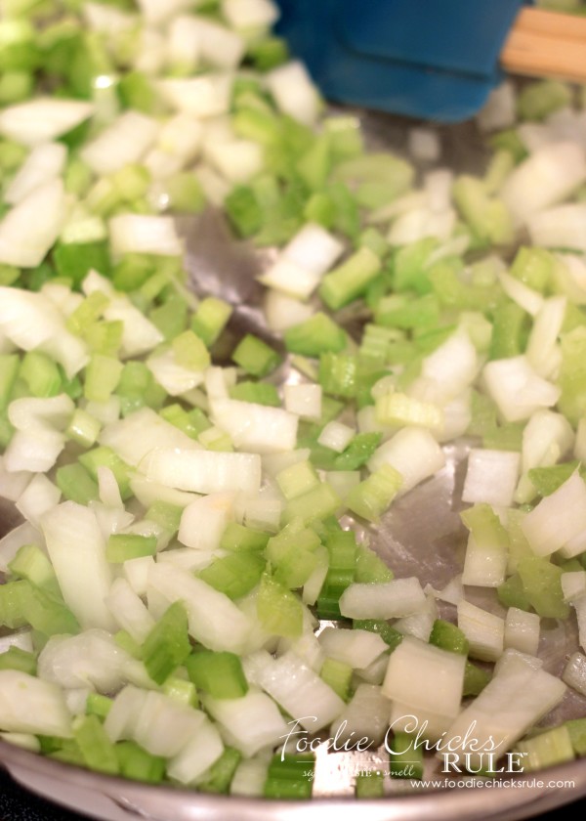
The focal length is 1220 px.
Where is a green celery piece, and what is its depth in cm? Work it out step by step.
Location: (167, 644)
Edges: (154, 680), (181, 602)
Apparent size = √((181 - 154)² + (680 - 602)²) = 83 px
True size ≈ 1.5 cm
Distance from the camera = focal length × true size / apparent size = 1220 × 1.5 / 83 = 22.0 cm
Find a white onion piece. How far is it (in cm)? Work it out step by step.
Location: (79, 562)
Edges: (62, 503), (98, 626)
Apparent size = √((98 - 62)² + (626 - 503)²) = 128 px
True size ≈ 2.4 cm
Distance from the camera = focal length × true size / apparent size = 1220 × 2.4 / 128 = 22.9 cm
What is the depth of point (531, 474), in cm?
24.5
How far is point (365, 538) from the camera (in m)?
0.246
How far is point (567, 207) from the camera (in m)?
0.290
